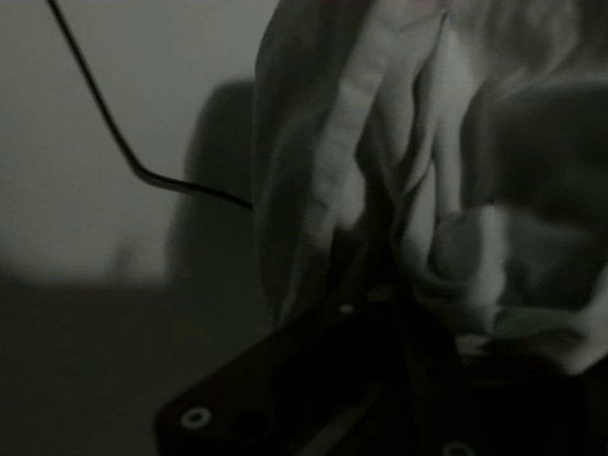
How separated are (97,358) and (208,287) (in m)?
0.097

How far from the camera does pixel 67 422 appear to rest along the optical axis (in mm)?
364

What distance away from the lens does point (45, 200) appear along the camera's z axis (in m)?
0.304

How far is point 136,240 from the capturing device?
320 mm

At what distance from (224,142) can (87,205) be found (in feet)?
0.318

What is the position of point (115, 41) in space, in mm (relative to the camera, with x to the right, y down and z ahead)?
(-108, -107, 276)

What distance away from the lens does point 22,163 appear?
0.295 metres

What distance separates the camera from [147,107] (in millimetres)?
292

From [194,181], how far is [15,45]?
0.119 metres

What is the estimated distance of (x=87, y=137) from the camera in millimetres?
294

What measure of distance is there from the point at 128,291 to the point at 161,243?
42 millimetres

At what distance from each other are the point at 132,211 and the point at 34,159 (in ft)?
0.205

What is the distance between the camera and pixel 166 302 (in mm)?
336

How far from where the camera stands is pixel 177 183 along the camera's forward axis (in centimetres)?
30.5

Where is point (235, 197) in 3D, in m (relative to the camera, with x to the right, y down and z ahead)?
(-0.044, -0.020, 0.310)

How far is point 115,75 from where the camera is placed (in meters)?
0.282

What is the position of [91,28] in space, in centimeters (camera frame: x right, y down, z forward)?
(-11.9, -11.2, 27.2)

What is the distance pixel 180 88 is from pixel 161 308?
15.2 centimetres
